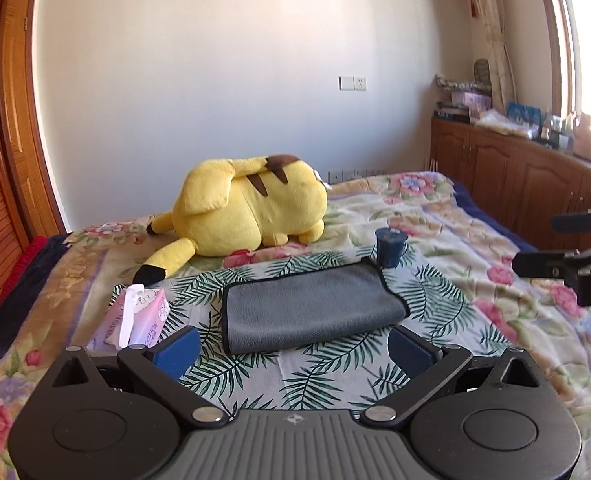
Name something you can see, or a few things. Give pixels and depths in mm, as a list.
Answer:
- grey towel (311,306): 464 mm
- pink tissue pack (136,321): 379 mm
- yellow plush toy (251,208): 672 mm
- palm-leaf cloth (312,378): 350 mm
- floral bedspread (470,263): 602 mm
- dark blue cup (389,248): 550 mm

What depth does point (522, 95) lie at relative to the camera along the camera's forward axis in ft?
3.889

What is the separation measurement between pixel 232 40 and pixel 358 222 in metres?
1.240

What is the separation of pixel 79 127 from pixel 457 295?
188.9 cm

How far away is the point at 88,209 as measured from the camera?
1489 mm

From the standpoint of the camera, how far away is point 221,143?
60.48 inches

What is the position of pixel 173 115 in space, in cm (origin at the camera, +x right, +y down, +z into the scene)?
(-66.1, -68.8, 139.4)

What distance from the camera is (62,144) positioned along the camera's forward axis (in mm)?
1260

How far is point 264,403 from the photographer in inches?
12.50

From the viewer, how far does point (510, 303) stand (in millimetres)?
462

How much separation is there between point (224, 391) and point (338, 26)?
1.778 metres

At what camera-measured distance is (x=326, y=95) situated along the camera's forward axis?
1526 mm

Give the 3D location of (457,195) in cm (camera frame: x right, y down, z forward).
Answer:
(59.0, -17.3, 94.9)

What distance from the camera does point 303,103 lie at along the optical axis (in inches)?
60.03

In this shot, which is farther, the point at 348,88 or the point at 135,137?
the point at 348,88

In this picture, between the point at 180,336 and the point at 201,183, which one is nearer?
the point at 180,336

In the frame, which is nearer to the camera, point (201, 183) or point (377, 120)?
point (201, 183)

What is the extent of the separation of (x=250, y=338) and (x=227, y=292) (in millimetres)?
133
